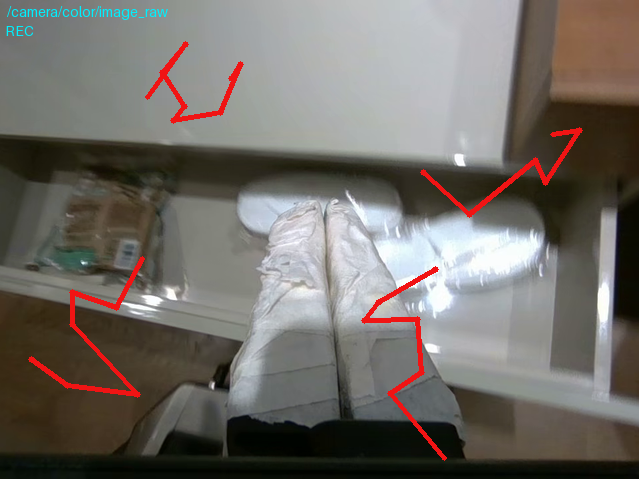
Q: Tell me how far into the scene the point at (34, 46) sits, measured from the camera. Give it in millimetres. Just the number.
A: 685
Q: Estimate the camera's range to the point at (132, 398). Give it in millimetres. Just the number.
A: 1127
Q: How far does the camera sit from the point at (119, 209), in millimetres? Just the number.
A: 743
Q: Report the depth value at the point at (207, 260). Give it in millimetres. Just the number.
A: 758
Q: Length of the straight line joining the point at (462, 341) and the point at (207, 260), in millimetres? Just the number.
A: 438
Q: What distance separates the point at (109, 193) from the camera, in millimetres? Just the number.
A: 769
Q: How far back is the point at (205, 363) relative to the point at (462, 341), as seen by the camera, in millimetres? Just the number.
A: 488
